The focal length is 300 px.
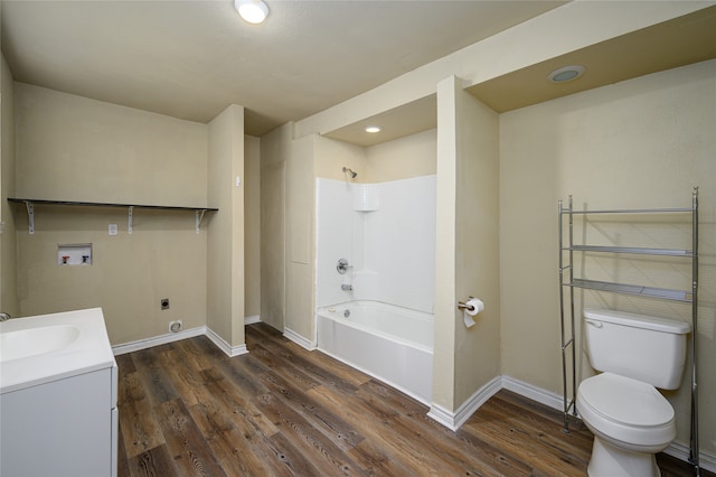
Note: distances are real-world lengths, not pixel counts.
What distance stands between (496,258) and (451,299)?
70 cm

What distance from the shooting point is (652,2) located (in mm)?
1404

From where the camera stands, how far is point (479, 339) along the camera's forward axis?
2.24 meters

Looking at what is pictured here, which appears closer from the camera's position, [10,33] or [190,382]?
[10,33]

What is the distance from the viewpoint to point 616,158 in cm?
194

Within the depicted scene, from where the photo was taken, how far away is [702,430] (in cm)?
169

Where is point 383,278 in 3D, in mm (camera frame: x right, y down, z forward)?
(282, 445, 3404)

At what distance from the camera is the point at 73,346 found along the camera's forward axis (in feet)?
4.07

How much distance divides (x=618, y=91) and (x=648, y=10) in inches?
23.9

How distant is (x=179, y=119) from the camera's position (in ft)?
10.9

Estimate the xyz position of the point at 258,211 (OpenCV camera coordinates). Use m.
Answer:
(-1.30, -0.36, 4.00)

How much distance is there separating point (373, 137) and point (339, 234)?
1.09 m

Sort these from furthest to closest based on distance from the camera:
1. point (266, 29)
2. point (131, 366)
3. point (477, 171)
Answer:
point (131, 366) > point (477, 171) > point (266, 29)

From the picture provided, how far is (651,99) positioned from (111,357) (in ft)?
10.1

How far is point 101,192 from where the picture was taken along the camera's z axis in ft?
9.55

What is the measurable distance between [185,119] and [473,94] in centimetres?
300

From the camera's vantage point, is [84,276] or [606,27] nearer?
[606,27]

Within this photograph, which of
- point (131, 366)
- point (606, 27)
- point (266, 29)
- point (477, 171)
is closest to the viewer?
point (606, 27)

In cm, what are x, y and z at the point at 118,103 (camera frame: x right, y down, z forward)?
(-232, -130, 294)

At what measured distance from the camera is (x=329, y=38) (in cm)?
193

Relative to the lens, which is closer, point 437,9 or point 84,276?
point 437,9

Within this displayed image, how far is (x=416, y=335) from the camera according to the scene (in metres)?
3.00

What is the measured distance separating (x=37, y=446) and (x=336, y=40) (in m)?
2.36
